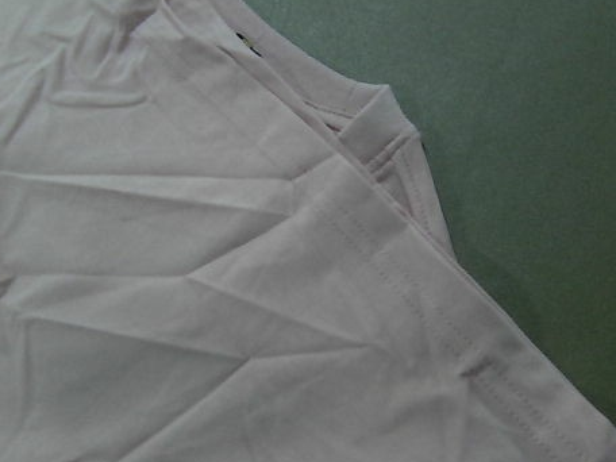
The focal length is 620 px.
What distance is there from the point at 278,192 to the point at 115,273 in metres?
0.070

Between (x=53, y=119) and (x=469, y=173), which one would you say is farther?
(x=53, y=119)

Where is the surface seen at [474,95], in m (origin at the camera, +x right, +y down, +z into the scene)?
(0.061, -0.050, 0.228)

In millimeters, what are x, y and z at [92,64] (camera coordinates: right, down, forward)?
(-92, -71, 272)

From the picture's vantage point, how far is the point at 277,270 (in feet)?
0.734

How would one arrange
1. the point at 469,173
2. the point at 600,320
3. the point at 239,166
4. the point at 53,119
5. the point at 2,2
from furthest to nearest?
the point at 2,2
the point at 53,119
the point at 239,166
the point at 469,173
the point at 600,320

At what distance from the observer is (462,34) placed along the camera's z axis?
23.7 centimetres

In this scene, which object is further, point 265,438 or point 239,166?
point 239,166

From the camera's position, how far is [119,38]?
27.3cm

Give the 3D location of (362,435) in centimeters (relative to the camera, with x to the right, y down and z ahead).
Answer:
(1.8, 6.6, 19.9)

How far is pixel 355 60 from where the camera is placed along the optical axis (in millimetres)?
245

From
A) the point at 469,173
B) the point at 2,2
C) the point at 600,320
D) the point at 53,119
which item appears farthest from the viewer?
the point at 2,2

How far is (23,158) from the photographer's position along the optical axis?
0.266 meters

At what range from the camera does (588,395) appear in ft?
0.615

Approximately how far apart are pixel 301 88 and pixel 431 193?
68 mm

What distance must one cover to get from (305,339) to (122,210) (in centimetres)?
9.2

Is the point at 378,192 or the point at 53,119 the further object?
the point at 53,119

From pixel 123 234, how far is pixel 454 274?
12.6 centimetres

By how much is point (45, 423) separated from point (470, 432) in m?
0.151

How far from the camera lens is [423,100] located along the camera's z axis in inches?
9.15

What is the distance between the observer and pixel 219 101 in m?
0.251

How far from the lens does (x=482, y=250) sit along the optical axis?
0.688ft

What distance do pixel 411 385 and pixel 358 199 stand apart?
68 millimetres
